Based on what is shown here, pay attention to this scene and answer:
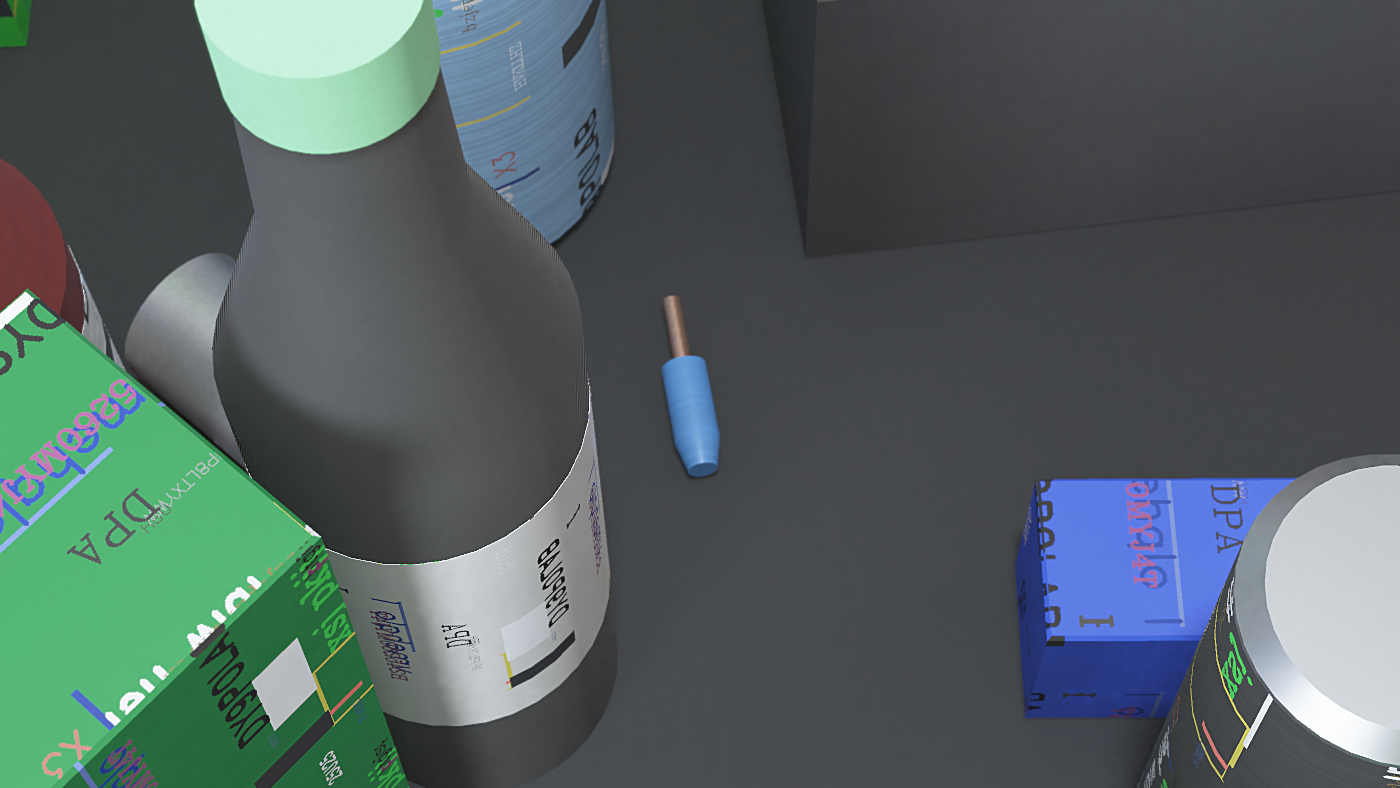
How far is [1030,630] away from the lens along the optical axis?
504 mm

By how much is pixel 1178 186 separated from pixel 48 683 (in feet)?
0.997

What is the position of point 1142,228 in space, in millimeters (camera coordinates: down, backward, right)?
(-38, -571, 102)

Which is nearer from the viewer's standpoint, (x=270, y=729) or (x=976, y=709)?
(x=270, y=729)

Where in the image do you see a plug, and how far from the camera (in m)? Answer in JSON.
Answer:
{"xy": [689, 398], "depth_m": 0.541}

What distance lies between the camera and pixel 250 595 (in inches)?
14.01

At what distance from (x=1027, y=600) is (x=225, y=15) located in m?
0.248

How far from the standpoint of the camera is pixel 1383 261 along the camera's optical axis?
56.6 cm

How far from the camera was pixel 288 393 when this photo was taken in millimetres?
377

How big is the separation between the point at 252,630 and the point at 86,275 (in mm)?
229

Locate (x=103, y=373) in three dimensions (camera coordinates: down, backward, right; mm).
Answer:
(-3, -373, -90)

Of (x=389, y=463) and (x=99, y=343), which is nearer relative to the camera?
(x=389, y=463)

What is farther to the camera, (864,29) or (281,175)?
(864,29)

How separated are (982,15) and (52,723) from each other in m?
0.241

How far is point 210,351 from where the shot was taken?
1.715 ft

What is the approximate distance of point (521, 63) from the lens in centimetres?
50.2

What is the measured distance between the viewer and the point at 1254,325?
55.9 centimetres

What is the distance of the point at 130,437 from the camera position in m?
0.368
